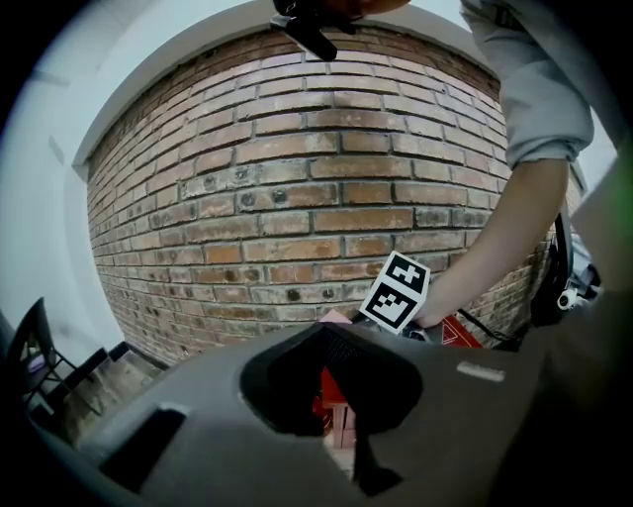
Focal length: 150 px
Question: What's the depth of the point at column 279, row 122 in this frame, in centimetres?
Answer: Approximately 27.4 cm.

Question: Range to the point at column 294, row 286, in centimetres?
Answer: Around 36.1 cm.

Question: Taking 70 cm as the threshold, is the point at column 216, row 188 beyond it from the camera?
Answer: No

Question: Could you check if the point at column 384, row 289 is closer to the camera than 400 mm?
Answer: Yes

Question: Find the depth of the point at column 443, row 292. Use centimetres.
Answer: I'd say 17.0 cm.

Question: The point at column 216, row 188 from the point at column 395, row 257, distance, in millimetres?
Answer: Roughly 413 mm.

